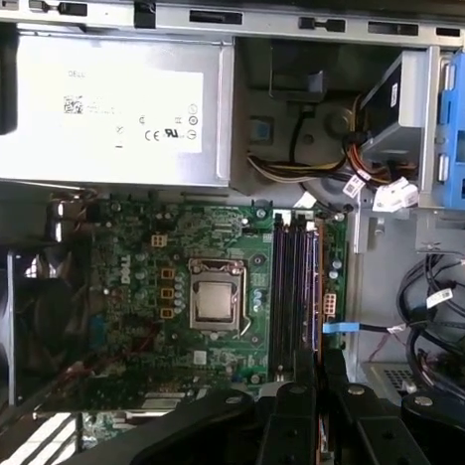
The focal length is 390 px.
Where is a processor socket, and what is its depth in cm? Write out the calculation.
Position in the image: (217, 298)
Edges: (217, 259), (217, 331)
Size in pixels = 331 - 259 = 72 px
Actual size: about 6.6 cm
Depth = focal length * actual size / size in pixels = 390 * 6.6 / 72 = 35.8 cm
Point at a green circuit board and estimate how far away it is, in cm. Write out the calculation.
Position in the image: (183, 270)
Edges: (157, 410), (165, 203)
Size in pixels = sqrt((165 - 157)^2 + (410 - 203)^2) = 207 px
Actual size: about 17.5 cm
Depth = focal length * actual size / size in pixels = 390 * 17.5 / 207 = 33.0 cm
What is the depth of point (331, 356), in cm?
15.1
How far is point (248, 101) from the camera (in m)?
0.337
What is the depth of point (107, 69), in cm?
20.9
